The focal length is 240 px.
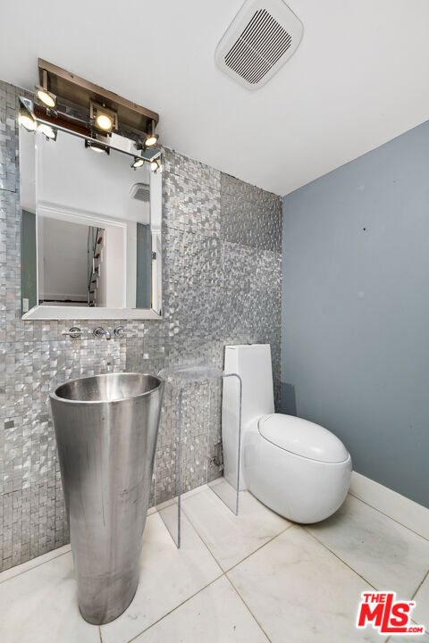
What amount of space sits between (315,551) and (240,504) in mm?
468

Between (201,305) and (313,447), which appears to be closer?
(313,447)

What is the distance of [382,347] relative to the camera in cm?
153

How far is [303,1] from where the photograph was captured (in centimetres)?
84

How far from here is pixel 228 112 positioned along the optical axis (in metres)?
1.29

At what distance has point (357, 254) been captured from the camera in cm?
165

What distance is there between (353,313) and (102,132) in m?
1.84

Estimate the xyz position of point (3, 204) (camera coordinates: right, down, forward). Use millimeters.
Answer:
(-951, -529, 1101)

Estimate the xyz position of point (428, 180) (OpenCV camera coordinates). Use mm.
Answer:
(1182, -777, 1350)

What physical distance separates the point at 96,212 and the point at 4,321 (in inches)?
27.8

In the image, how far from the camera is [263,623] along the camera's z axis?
0.94m

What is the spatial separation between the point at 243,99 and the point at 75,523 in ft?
6.49

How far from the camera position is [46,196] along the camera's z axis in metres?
1.18

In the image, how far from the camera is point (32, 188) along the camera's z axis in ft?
3.75

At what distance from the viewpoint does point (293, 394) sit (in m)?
2.05

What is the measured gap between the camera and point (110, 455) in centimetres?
86

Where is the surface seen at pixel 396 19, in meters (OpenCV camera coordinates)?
(0.67, -1.11, 0.90)

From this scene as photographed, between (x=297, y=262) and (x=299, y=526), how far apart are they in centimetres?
180

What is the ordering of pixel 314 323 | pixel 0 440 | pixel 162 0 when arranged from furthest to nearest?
pixel 314 323
pixel 0 440
pixel 162 0

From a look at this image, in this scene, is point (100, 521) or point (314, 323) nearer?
point (100, 521)

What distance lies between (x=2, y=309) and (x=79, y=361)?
0.40 metres

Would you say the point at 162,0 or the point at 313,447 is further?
the point at 313,447

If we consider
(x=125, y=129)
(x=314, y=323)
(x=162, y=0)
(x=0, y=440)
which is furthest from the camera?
(x=314, y=323)
